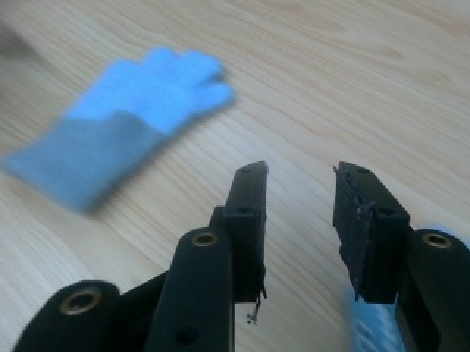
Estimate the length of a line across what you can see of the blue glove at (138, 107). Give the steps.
Actual size ~ 12.8 cm
Edge pixels: (35, 189), (206, 55)
Apparent size = sqrt((206 - 35)**2 + (189 - 55)**2) = 217 px
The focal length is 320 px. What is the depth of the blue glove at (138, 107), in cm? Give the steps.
Distance = focal length * actual size / apparent size = 320 * 12.8 / 217 = 18.9 cm
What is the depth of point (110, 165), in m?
0.17
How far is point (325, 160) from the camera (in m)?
0.19
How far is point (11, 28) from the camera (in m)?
0.25
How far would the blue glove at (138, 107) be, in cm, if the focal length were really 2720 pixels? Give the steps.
Distance = focal length * actual size / apparent size = 2720 * 12.8 / 217 = 160.4 cm
